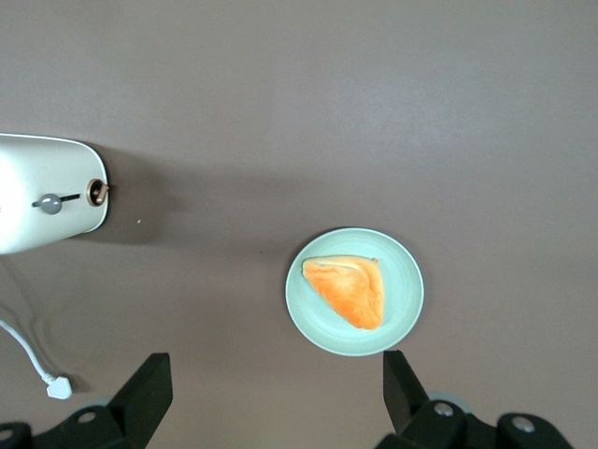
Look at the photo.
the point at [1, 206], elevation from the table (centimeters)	16.5
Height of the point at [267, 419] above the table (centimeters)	0.0
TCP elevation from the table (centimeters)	38.0
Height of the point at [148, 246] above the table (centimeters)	0.0
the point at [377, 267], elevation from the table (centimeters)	1.6
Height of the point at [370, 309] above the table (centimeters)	3.1
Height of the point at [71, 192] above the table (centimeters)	9.0
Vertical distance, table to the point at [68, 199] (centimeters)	9.6
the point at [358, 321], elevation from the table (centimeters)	3.2
